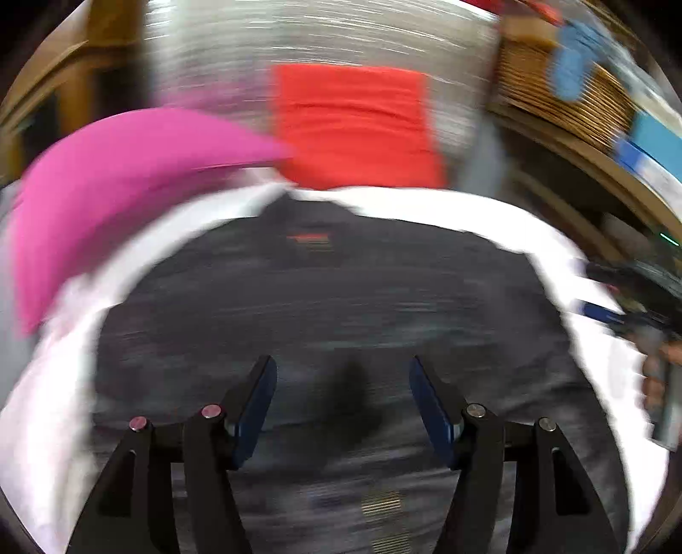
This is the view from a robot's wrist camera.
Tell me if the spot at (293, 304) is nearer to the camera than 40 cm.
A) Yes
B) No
A
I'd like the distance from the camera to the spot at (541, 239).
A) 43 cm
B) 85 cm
A
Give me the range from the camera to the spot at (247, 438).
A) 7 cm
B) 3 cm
A
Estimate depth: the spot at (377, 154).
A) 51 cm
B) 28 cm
A
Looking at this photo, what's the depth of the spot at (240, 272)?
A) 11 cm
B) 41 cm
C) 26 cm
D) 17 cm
C
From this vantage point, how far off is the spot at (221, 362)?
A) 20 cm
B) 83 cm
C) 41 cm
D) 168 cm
A
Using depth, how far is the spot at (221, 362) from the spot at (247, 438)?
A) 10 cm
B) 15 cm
B
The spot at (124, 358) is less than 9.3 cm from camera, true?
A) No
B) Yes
A
